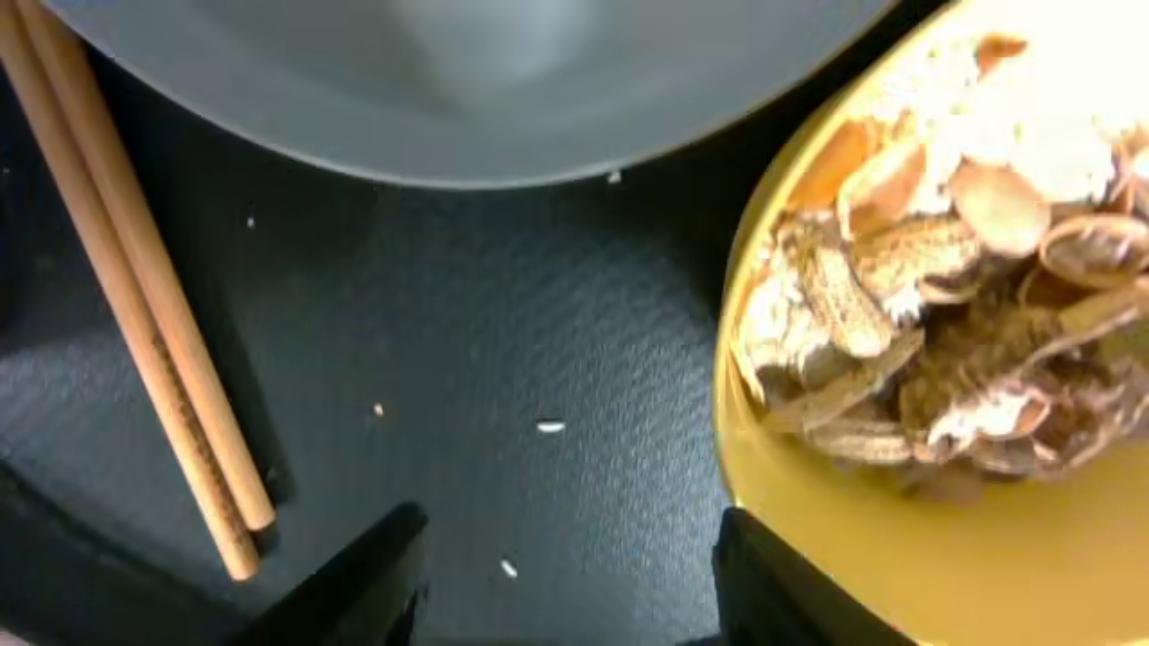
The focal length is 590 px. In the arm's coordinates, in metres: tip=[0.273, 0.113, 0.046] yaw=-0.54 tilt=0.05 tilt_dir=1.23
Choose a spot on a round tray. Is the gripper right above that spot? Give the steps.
Round tray: pixel (537, 323)
Spot straight below the gripper: (572, 384)
Gap right in the image ≈ -0.008 m
Gap up in the image ≈ 0.016 m
Image right, in the arm's axes = (cos(yaw), sin(yaw)) = (cos(-0.54), sin(-0.54)) = (0.858, -0.514)
Image up, in the arm's axes = (-sin(yaw), cos(yaw)) = (0.514, 0.858)
Move = gap right × image right + gap up × image up = -0.008 × (0.858, -0.514) + 0.016 × (0.514, 0.858) = (0.001, 0.018) m
Target = tip + move = (0.273, 0.113) + (0.001, 0.018) = (0.274, 0.131) m
Distance to move = √(0.001² + 0.018²) = 0.018 m
Lined up (within 0.02 m)? 0.018 < 0.02, so yes
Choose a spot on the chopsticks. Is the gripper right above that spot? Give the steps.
Chopsticks: pixel (133, 307)
Spot straight below the gripper: (572, 384)
Gap right in the image ≈ -0.102 m
Gap up in the image ≈ 0.020 m
Image right, in the arm's axes = (cos(yaw), sin(yaw)) = (cos(-0.54), sin(-0.54)) = (0.858, -0.514)
Image up, in the arm's axes = (-sin(yaw), cos(yaw)) = (0.514, 0.858)
Move = gap right × image right + gap up × image up = -0.102 × (0.858, -0.514) + 0.020 × (0.514, 0.858) = (-0.077, 0.070) m
Target = tip + move = (0.273, 0.113) + (-0.077, 0.070) = (0.196, 0.183) m
Distance to move = √((-0.077)² + 0.070²) = 0.104 m
Lined up (within 0.02 m)? 0.104 ≥ 0.02, so no
